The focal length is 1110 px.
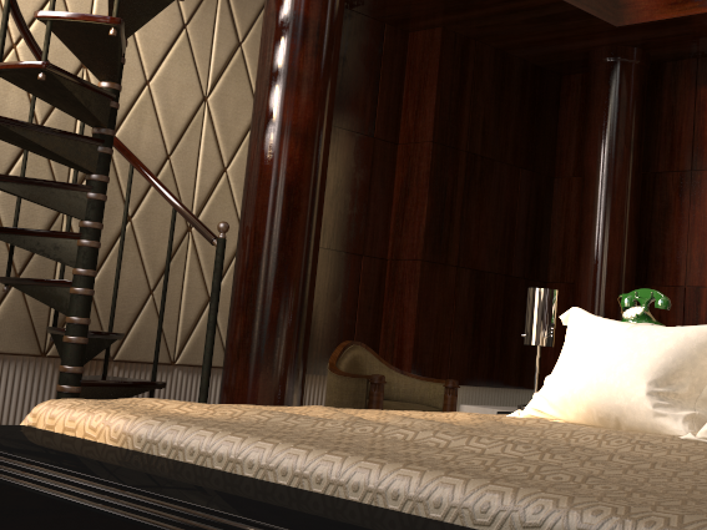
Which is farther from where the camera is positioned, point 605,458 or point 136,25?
point 136,25

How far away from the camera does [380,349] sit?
5689 millimetres

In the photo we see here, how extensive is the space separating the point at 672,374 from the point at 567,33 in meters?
3.37

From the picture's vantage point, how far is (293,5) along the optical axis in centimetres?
413

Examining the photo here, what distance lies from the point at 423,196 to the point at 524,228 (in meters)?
0.81

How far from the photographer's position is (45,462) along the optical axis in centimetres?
160

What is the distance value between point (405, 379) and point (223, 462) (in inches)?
132

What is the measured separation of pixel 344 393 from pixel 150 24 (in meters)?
1.77

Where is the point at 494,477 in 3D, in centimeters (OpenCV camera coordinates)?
(18, 27, 142)

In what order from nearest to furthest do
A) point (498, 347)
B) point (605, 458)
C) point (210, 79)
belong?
point (605, 458) < point (210, 79) < point (498, 347)

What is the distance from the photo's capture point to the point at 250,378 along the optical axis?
13.2 feet

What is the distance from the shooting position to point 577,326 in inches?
109

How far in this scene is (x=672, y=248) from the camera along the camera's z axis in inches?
225

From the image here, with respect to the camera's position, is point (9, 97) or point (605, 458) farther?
point (9, 97)

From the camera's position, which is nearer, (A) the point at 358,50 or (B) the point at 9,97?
(B) the point at 9,97

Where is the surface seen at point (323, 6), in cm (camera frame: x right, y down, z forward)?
(-11, -98, 415)

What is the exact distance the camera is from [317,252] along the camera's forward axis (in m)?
4.19

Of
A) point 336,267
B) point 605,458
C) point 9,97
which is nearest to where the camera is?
point 605,458

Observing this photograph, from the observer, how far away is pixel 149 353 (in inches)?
188

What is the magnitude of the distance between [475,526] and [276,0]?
124 inches

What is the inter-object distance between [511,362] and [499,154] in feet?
3.75

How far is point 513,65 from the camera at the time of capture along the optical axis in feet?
19.8

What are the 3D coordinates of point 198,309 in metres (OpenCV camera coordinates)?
(-0.68, 0.19, 4.94)
